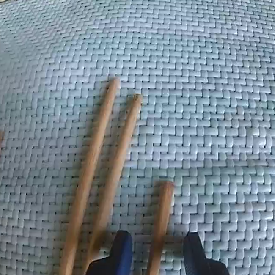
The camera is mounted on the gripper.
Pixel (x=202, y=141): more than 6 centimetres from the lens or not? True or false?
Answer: true
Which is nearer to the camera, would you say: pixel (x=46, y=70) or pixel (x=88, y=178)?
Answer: pixel (x=88, y=178)
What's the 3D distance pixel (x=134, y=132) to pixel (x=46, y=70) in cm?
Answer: around 7.6 centimetres
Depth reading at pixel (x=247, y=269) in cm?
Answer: around 11.3 centimetres
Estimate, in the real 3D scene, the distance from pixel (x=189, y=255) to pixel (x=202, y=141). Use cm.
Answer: around 6.4 centimetres
